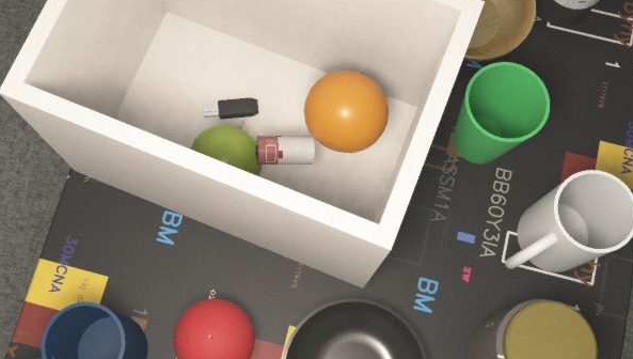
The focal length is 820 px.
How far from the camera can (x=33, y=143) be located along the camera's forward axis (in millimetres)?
1741

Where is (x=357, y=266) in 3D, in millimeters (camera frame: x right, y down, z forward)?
(33, 71, 676)

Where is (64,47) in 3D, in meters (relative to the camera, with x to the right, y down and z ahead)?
(-0.195, -0.102, 0.628)

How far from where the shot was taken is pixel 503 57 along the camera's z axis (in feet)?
2.747

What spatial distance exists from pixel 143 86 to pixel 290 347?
0.295m

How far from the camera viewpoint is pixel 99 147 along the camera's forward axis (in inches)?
24.76

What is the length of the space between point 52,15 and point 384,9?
25.4 centimetres

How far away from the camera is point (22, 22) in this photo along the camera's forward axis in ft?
5.933

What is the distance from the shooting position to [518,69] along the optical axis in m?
0.720

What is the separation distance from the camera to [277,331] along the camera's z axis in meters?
0.763

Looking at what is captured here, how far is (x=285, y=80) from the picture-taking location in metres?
0.820

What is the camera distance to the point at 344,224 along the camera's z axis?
0.565 m

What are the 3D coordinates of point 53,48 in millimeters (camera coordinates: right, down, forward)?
(-197, -98, 610)

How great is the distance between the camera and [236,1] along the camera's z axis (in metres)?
0.745
